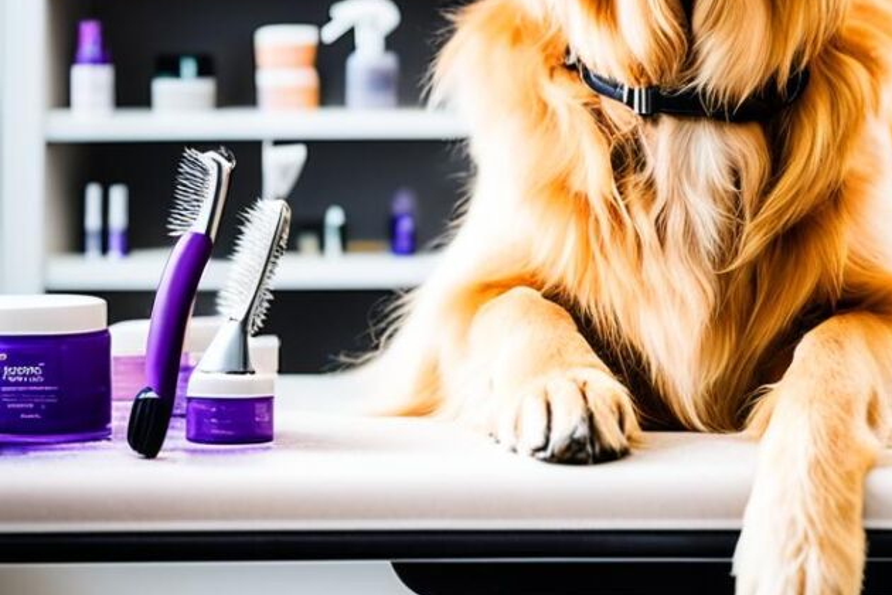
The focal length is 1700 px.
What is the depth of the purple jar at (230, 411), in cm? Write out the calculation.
Edge pixels: (186, 407), (274, 407)
Actual span across the line of sight: about 5.1 cm
Span in the image = 274 - 186 = 88 px
Distance = focal length * actual span / span in the image = 1700 * 5.1 / 88 = 98.5 cm
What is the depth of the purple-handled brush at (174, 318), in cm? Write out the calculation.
Edge pixels: (210, 150), (144, 459)
Actual span across the line of sight: about 17.9 cm
Span in the image = sqrt((210 - 144)^2 + (459 - 150)^2) = 316 px
Distance = focal length * actual span / span in the image = 1700 * 17.9 / 316 = 96.3 cm
